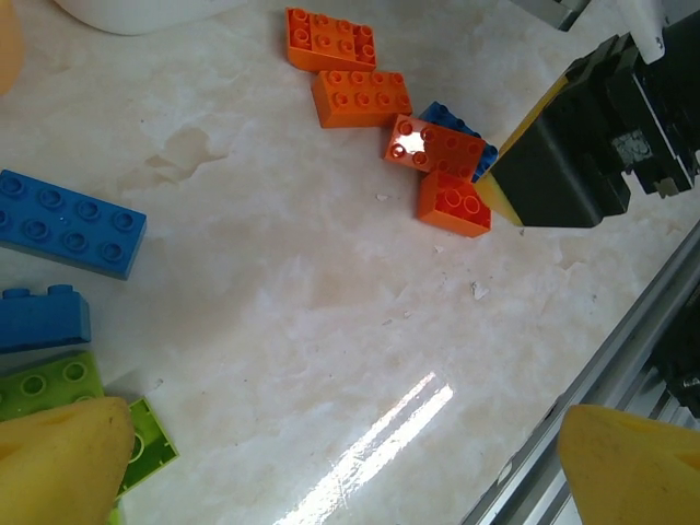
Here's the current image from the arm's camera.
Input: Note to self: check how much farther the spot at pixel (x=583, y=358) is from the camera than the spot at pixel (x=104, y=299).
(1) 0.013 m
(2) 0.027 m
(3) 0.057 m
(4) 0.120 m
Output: 4
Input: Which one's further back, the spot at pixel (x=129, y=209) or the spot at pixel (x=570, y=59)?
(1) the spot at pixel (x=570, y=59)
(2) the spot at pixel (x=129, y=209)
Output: 1
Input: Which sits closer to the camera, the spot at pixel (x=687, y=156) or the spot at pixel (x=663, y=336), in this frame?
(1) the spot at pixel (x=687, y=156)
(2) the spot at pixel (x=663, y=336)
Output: 1
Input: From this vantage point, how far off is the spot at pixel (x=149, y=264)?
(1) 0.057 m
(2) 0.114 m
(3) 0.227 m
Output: 3
